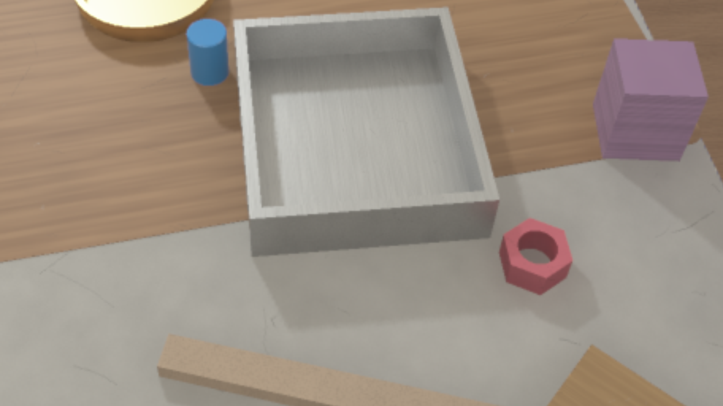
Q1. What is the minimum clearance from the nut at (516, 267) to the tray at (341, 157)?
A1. 0.009 m

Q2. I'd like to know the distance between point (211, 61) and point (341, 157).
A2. 0.096 m

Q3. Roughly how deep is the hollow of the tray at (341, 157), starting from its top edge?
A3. 0.028 m

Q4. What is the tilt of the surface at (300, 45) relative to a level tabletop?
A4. 90°

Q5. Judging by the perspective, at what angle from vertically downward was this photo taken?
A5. 36°

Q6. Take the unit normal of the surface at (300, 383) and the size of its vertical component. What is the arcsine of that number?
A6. 90°

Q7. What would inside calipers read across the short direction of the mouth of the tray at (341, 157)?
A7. 0.115 m

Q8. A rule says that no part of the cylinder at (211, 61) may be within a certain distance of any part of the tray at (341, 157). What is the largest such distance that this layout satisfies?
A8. 0.005 m

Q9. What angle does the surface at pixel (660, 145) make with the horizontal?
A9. 90°

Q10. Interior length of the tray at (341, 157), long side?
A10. 0.129 m

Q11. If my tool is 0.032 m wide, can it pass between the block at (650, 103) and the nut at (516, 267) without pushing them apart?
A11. yep

